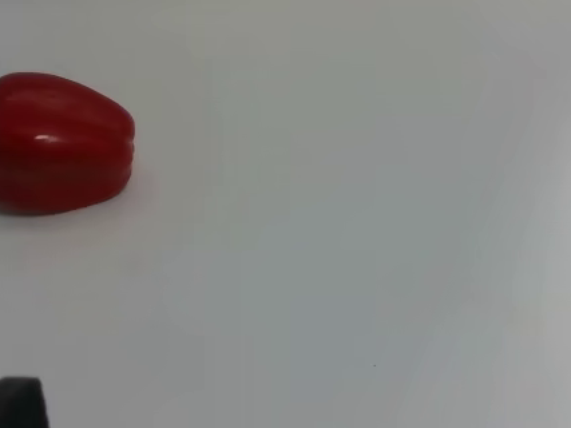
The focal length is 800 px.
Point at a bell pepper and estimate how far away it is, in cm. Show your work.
Location: (54, 161)
Opposite edges: (46, 214), (67, 79)
Apparent size = sqrt((67 - 46)**2 + (214 - 79)**2) = 137 px
Physical size ~ 8.1 cm
Distance from the camera = focal length * physical size / apparent size = 800 * 8.1 / 137 = 47.3 cm
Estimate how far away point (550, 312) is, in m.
0.451
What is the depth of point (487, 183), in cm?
51.7
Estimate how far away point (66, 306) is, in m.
0.452
